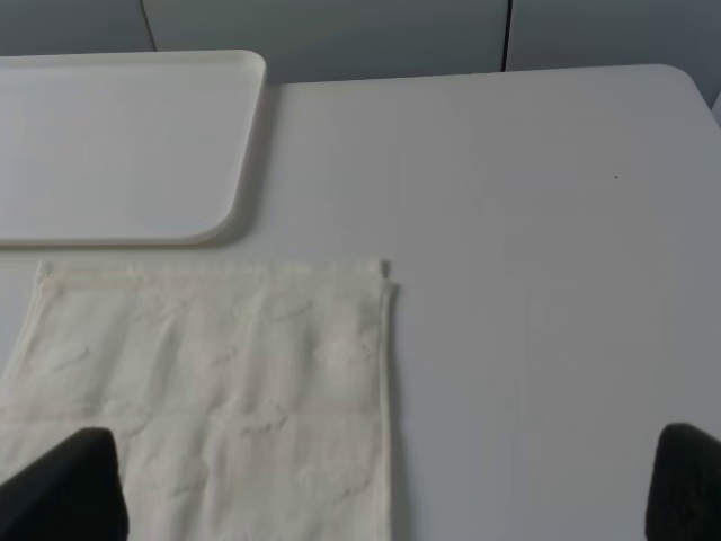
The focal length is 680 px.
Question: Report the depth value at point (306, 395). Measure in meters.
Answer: 0.428m, roughly.

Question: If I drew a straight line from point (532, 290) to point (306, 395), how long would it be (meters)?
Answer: Looks like 0.174m.

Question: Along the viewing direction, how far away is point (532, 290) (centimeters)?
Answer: 48.1cm from the camera.

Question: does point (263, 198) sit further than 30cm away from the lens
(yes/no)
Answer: Yes

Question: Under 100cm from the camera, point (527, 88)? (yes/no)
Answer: Yes

